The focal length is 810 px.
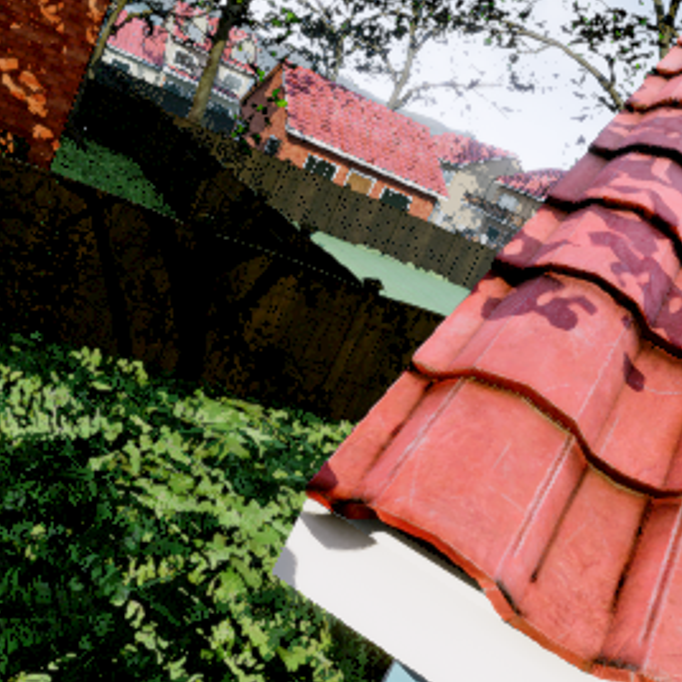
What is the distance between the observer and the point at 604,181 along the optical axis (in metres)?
2.83

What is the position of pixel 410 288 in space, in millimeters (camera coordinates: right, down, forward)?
(2760, -2226, 33418)

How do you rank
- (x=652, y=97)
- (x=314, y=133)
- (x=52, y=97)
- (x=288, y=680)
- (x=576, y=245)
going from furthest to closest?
(x=314, y=133), (x=52, y=97), (x=288, y=680), (x=652, y=97), (x=576, y=245)

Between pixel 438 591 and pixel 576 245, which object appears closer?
pixel 438 591

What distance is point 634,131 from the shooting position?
10.6 ft

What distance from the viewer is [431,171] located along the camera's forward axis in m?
47.4

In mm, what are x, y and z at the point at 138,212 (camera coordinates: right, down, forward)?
(-2903, -1855, 11354)

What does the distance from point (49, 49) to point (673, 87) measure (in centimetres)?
1406

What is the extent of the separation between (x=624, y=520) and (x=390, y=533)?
0.53 meters

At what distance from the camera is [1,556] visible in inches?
272

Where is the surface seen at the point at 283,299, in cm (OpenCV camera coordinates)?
(-93, -69, 1271)

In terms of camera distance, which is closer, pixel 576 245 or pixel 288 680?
pixel 576 245

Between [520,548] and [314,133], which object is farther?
[314,133]

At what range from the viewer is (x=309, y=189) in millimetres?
37094

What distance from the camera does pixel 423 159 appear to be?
157ft

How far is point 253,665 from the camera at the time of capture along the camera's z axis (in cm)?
749

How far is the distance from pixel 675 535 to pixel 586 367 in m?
0.46

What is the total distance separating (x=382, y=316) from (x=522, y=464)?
11.7 m

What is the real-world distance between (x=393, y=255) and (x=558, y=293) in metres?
38.0

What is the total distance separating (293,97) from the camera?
43659mm

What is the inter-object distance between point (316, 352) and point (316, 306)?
2.64 feet

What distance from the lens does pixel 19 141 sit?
576 inches

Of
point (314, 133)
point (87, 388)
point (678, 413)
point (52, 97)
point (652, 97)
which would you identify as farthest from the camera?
point (314, 133)
